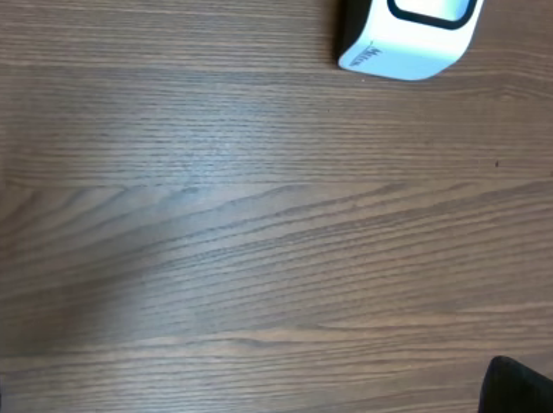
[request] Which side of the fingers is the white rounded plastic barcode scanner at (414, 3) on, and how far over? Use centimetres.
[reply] right by 13.0 cm
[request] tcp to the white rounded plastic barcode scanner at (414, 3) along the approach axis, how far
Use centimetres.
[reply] approximately 29.0 cm
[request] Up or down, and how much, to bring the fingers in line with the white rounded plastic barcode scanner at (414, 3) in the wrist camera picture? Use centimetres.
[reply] up by 6.9 cm
